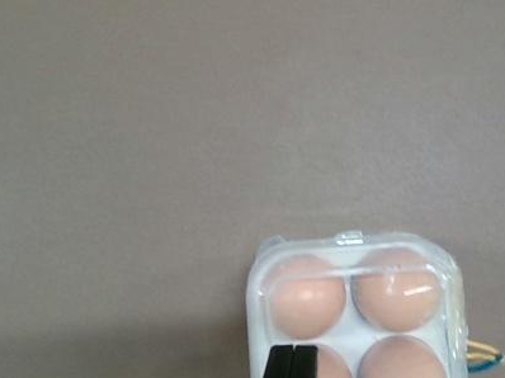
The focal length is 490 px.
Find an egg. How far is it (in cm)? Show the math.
Location: (399, 296)
Opposite edges: (353, 289), (440, 289)
Apparent span = 440 - 353 = 87 px
Physical span ≈ 4.2 cm
Depth = focal length * physical span / apparent span = 490 * 4.2 / 87 = 23.7 cm
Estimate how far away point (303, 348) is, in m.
0.160
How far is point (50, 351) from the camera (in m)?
0.262
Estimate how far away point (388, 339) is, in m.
0.248
